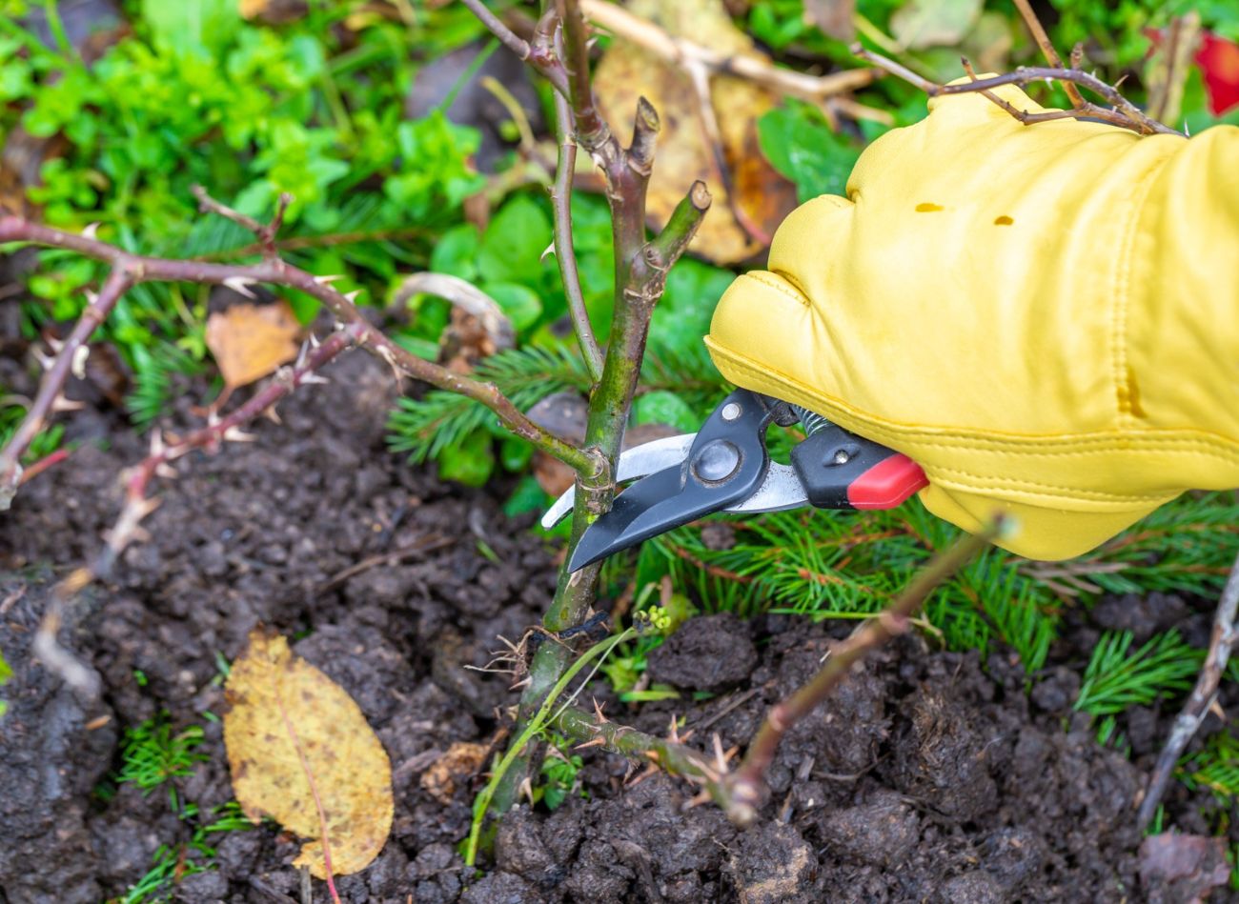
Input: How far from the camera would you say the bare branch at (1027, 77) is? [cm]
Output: 43.6 centimeters.
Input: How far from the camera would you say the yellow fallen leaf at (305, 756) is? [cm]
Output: 52.4 centimeters.
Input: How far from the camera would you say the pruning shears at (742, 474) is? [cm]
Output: 44.9 centimeters.
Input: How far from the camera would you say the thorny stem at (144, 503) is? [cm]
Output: 37.7 centimeters.
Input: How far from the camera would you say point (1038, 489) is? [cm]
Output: 42.2 centimeters.
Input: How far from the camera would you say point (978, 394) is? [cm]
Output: 41.5 centimeters.
